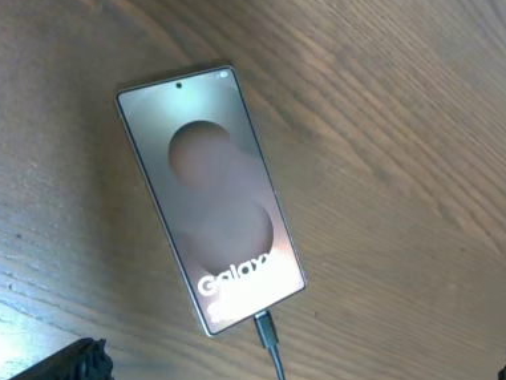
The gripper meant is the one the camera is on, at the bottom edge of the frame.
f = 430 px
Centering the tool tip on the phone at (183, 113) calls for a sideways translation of 83 millimeters left.
